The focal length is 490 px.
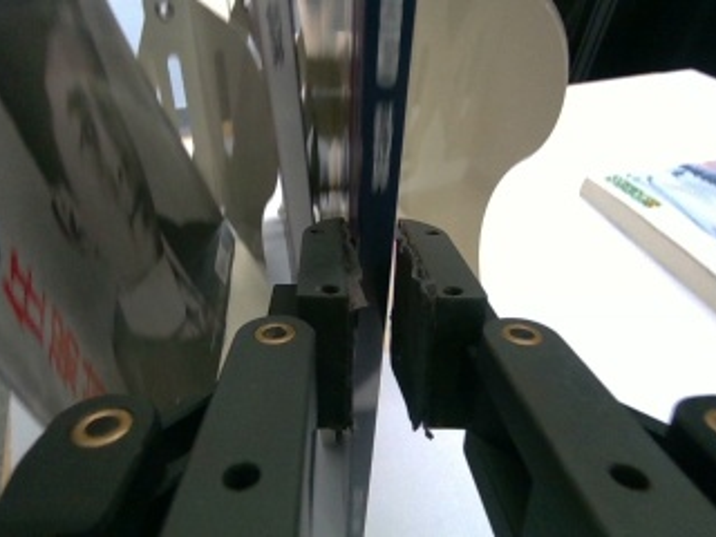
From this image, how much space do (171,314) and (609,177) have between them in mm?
354

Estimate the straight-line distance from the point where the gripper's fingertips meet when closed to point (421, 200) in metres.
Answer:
0.24

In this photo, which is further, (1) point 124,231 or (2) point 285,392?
(1) point 124,231

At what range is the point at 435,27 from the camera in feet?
0.92

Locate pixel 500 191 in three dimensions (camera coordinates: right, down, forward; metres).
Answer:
(0.117, -0.064, 0.407)

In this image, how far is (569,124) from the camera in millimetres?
506

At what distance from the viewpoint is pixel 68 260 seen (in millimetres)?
132

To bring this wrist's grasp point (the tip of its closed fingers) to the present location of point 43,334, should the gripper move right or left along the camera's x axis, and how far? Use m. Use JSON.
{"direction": "left", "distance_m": 0.078}

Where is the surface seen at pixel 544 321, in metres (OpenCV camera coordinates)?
(0.114, 0.032, 0.300)

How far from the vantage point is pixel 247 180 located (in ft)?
0.98

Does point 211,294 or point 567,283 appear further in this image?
point 567,283

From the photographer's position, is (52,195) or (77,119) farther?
(77,119)

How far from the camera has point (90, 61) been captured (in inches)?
7.23

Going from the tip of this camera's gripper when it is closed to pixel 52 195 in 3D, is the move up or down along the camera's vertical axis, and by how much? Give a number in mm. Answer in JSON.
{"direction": "up", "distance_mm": 27}

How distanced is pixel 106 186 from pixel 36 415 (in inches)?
3.94

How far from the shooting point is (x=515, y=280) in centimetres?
32.6

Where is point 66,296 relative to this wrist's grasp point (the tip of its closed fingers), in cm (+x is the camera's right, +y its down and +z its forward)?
(-8.3, 0.0, 1.3)

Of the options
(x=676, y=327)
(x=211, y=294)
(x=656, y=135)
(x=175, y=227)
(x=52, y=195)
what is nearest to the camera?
(x=52, y=195)

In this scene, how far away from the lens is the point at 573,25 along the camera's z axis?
172.5cm

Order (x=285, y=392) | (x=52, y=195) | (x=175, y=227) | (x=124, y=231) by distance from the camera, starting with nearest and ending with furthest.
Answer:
(x=285, y=392) → (x=52, y=195) → (x=124, y=231) → (x=175, y=227)

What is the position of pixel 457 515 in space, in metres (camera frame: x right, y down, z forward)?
(0.043, 0.108, 0.213)

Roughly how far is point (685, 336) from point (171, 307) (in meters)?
0.30

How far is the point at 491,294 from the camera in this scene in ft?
1.03

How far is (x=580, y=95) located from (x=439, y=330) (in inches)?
22.92

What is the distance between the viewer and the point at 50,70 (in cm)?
14.5

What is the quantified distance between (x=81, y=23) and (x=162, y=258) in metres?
0.10

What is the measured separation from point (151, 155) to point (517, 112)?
0.18 m
